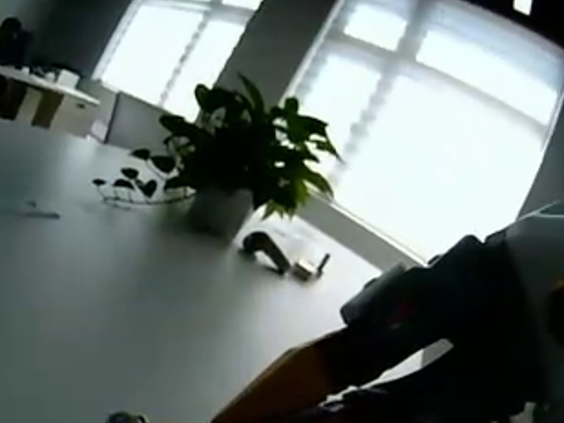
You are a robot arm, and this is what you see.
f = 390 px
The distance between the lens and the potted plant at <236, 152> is 32 in.
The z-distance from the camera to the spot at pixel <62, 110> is 107 in.
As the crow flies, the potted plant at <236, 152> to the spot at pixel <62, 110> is 103 in.
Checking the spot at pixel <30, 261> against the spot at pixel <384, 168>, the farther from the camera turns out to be the spot at pixel <384, 168>.
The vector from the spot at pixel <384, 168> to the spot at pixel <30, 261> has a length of 93 in.
